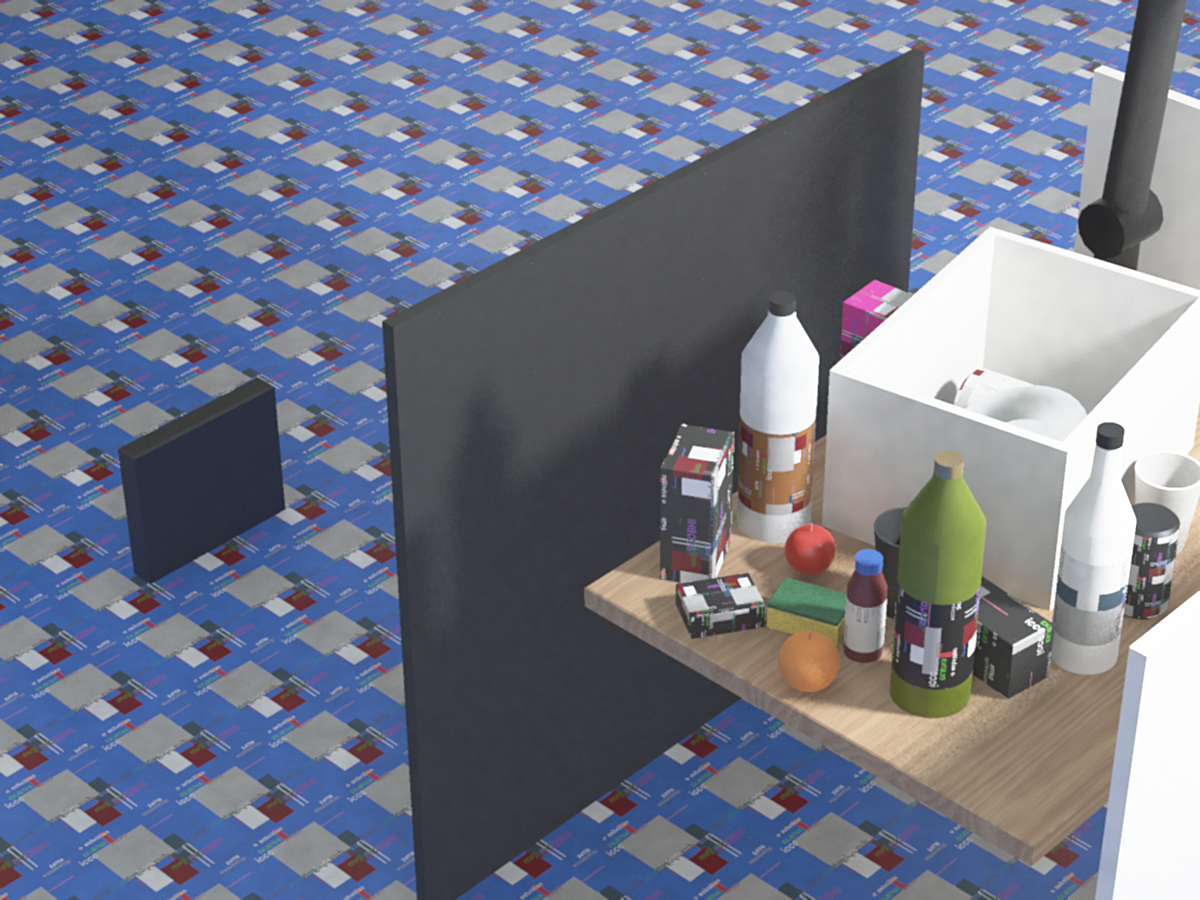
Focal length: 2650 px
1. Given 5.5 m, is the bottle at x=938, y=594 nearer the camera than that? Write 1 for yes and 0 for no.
1
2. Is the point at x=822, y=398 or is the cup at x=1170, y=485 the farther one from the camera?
point at x=822, y=398
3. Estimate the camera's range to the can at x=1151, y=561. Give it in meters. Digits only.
2.96
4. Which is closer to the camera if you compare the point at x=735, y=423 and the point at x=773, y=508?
point at x=773, y=508
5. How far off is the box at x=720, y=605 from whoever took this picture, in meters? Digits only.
2.98
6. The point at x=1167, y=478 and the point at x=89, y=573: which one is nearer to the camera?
point at x=1167, y=478
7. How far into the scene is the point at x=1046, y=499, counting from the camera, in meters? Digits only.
2.95
